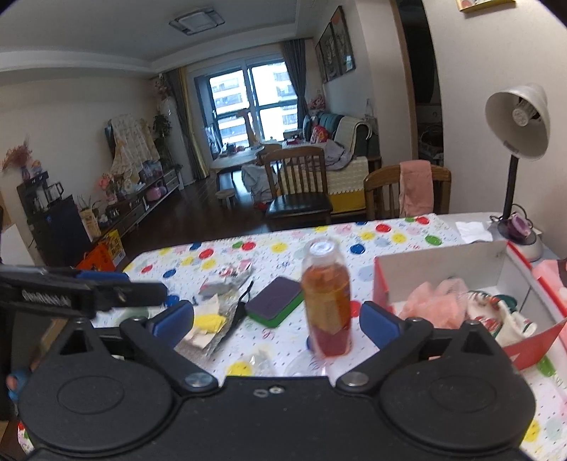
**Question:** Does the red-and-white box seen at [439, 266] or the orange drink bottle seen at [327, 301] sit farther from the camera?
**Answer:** The red-and-white box is the more distant one.

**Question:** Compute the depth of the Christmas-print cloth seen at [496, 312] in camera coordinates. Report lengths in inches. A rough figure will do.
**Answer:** Roughly 10 in from the viewpoint.

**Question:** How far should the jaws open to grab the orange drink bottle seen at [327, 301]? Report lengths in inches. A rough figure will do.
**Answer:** Around 2 in across.

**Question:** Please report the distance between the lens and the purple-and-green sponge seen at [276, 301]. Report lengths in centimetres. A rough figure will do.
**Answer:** Maybe 46 cm.

